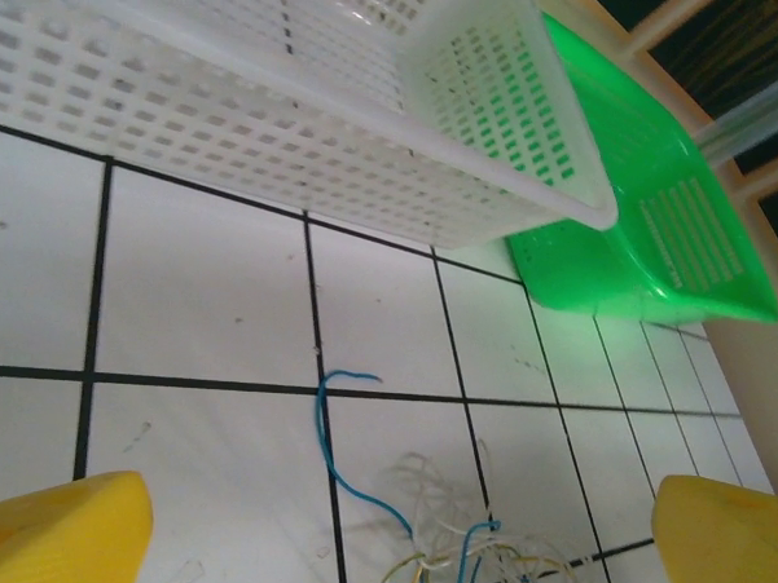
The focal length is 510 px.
Compared with the fingertips, the white basket near column 386, row 115 sits off to the side by 5 mm to the left.
Depth-wise, along the approach, the white basket near column 386, row 115 lies in front of the fingers by 124 mm.
In the tool frame, the up-or-down offset from the tool line to the white basket near column 386, row 115 is 55 mm up.
